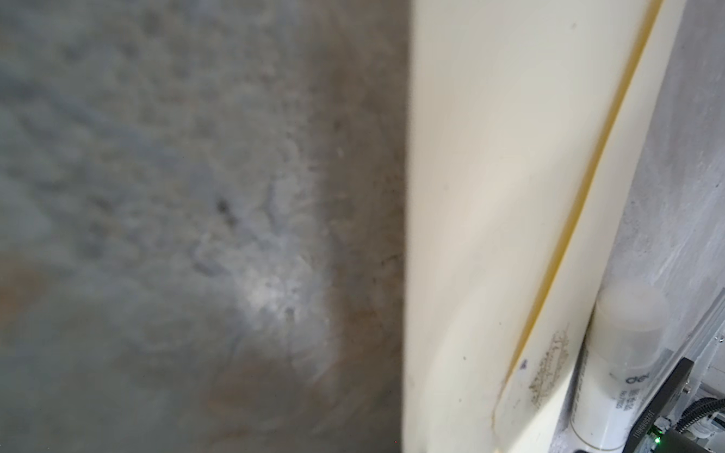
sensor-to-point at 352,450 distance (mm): 78
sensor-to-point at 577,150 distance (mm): 88
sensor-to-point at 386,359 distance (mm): 75
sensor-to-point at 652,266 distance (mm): 169
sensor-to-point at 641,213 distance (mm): 136
